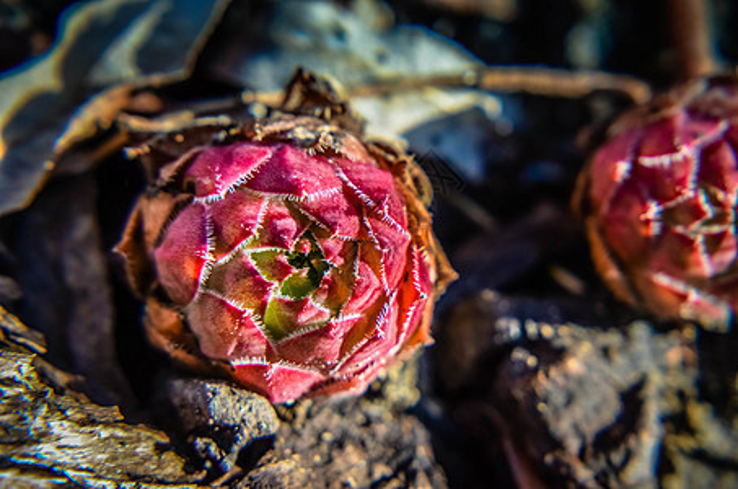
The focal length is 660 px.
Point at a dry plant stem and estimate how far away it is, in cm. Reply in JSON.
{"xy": [515, 83], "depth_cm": 7.1}
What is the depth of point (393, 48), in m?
0.069
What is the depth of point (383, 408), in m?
0.056
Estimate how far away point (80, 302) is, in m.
0.054
